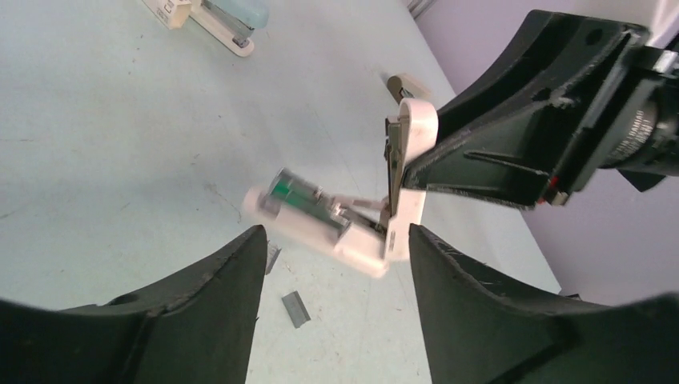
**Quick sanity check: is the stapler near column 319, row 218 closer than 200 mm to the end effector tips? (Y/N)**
Y

